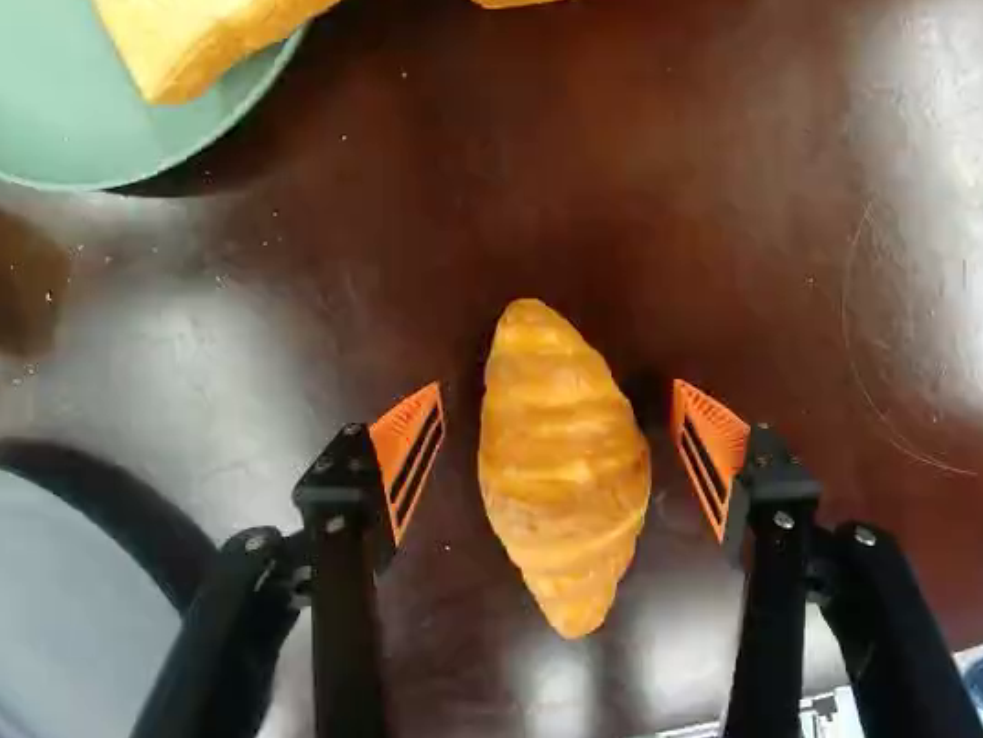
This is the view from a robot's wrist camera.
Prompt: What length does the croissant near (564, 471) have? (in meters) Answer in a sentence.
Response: I'd say 0.132 meters.

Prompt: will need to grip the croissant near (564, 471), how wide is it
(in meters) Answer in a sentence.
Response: It's about 0.064 meters across.

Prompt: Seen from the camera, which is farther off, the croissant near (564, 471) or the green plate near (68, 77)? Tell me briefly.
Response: The green plate.

